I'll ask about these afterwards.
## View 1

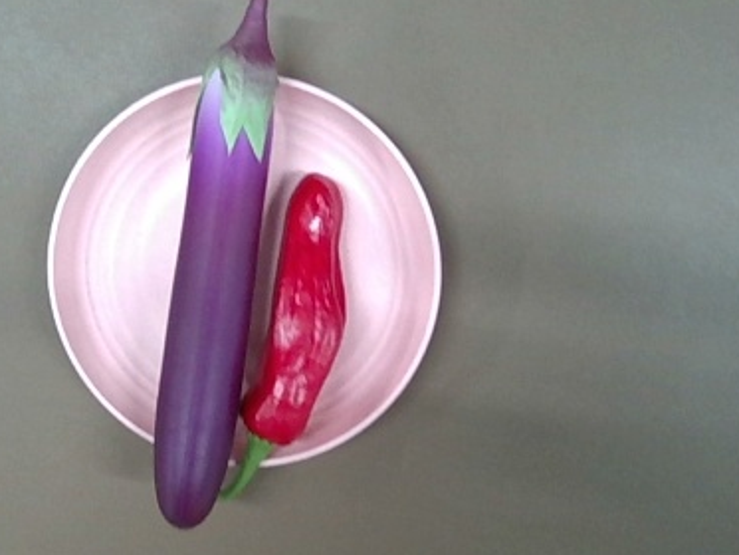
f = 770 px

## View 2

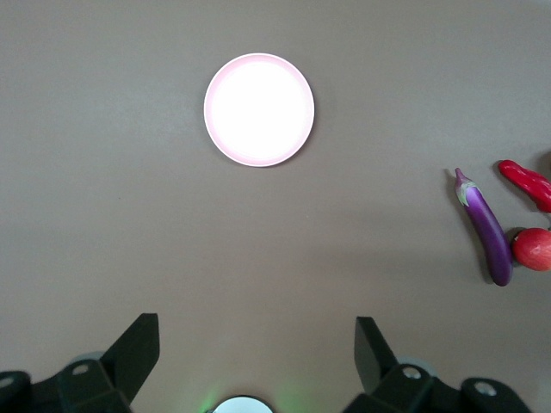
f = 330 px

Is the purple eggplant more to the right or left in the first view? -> left
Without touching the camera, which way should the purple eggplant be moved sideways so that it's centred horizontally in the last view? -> left
